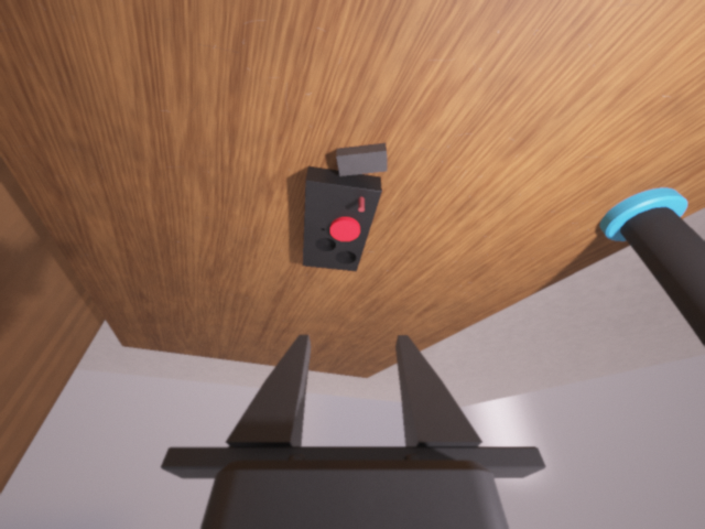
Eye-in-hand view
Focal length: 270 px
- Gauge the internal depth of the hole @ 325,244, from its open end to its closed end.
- Approx. 0.5 inches
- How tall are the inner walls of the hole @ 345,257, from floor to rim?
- Approx. 0.6 inches
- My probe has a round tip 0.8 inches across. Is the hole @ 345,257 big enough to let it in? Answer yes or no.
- Yes
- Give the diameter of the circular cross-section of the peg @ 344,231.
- Approx. 1.7 inches
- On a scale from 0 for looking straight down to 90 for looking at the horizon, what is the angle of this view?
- Approx. 53 deg
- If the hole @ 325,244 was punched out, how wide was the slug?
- Approx. 1.3 inches
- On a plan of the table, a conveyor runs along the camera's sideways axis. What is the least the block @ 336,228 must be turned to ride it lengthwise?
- Approx. 80 deg
